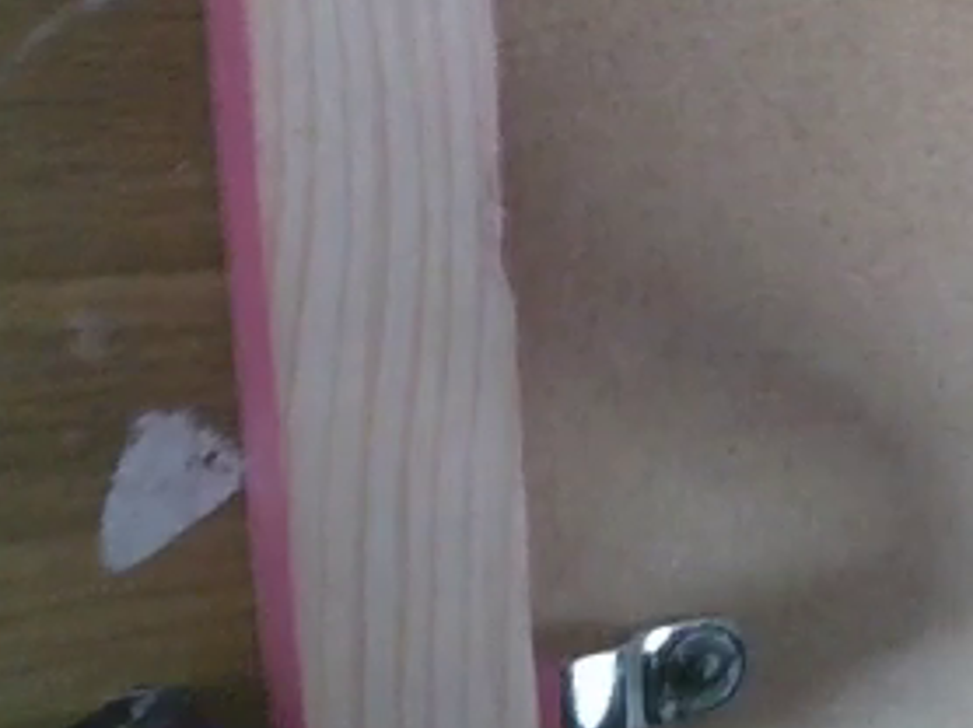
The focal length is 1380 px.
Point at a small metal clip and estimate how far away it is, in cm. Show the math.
Position in the image: (673, 673)
Opposite edges: (565, 721), (743, 648)
Size in the image = sqrt((743 - 565)^2 + (721 - 648)^2) = 192 px
Real size ≈ 1.6 cm
Depth = focal length * real size / size in the image = 1380 * 1.6 / 192 = 11.5 cm
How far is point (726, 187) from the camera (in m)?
0.11
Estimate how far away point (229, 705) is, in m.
0.10
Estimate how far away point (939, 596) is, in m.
0.12
